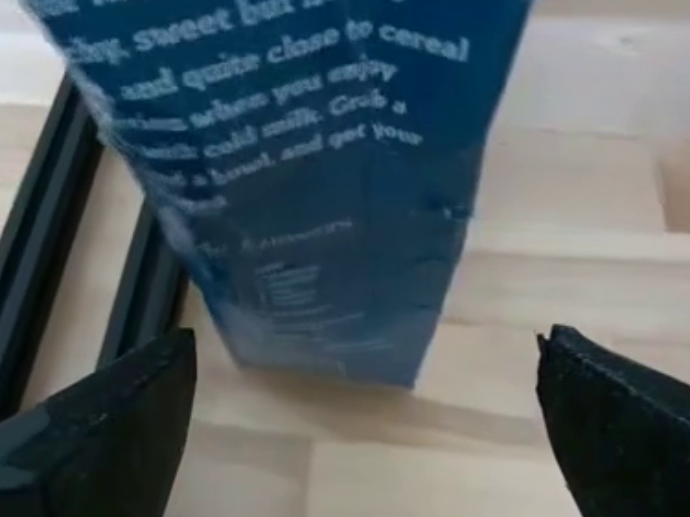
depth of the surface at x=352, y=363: 19.5 centimeters
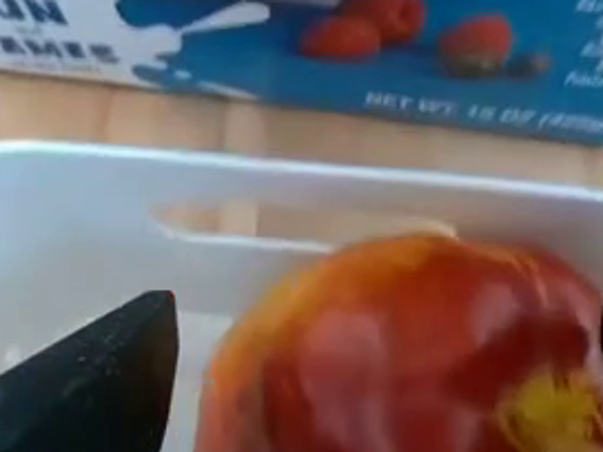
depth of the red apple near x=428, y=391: 9.3 centimeters
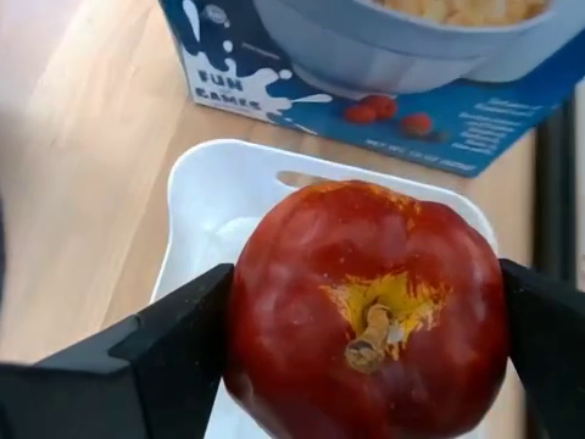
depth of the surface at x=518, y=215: 24.1 centimeters
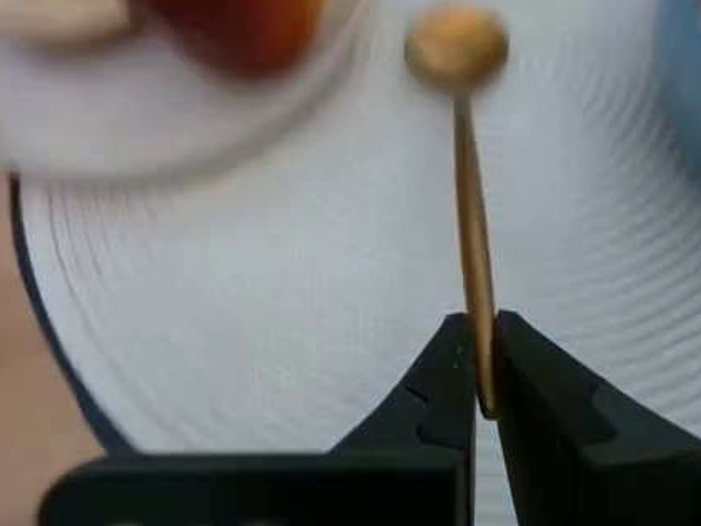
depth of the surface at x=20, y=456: 18.4 centimeters
